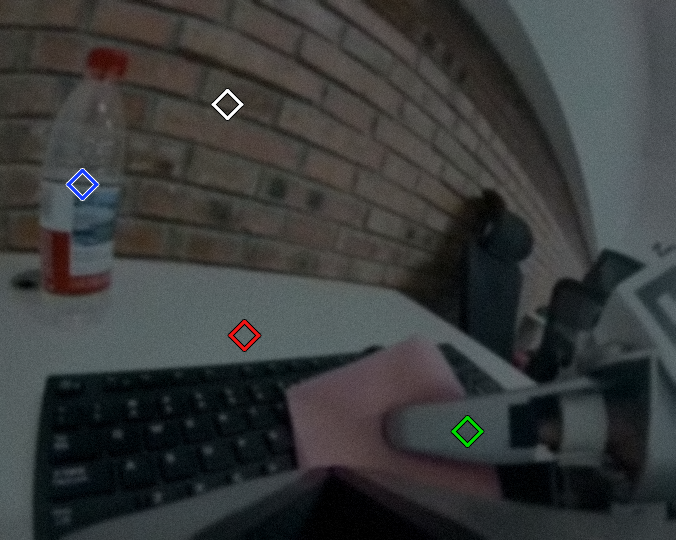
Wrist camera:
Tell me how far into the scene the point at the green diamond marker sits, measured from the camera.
Roughly 0.108 m
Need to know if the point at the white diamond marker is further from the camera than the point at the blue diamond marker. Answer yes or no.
Yes
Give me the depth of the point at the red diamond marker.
Roughly 0.288 m
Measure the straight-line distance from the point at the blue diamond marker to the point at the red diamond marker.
Roughly 0.203 m
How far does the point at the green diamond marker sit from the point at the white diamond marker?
Roughly 0.480 m
